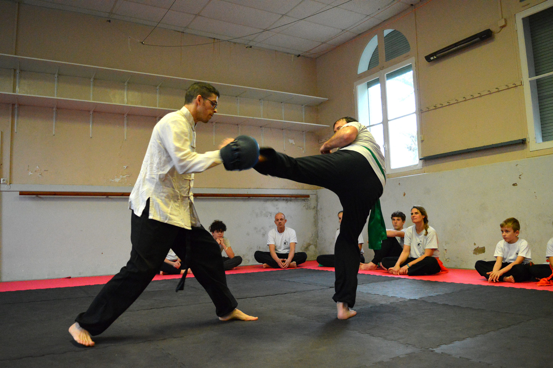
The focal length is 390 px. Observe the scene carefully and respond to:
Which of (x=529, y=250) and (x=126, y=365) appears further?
(x=529, y=250)

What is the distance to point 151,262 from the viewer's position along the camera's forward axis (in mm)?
2074

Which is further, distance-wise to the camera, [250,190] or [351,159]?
[250,190]

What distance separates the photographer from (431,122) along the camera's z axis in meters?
5.90

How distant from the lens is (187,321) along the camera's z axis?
2.54m

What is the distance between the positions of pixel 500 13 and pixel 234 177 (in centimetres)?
464

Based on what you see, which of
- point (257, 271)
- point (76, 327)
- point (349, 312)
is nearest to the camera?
point (76, 327)

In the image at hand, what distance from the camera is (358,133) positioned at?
257 centimetres

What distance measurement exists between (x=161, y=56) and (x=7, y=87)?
2289mm

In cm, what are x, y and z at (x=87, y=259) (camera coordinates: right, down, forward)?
(-274, 109, 573)

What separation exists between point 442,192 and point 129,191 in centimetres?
464

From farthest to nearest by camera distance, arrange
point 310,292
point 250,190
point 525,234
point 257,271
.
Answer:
point 250,190
point 257,271
point 525,234
point 310,292

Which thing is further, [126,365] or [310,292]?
[310,292]

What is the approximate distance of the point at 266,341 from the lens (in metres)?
2.01

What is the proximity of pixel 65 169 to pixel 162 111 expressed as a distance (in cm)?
167

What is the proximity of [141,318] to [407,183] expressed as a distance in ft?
15.1

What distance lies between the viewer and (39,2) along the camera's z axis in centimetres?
572

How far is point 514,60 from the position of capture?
4926mm

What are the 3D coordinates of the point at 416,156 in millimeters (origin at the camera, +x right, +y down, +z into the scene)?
(2208, -434, 6223)

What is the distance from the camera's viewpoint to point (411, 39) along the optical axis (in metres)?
6.21

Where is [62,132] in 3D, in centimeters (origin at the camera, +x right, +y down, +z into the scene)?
(-317, -77, 584)

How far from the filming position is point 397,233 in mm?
5512

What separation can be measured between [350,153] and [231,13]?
187 inches
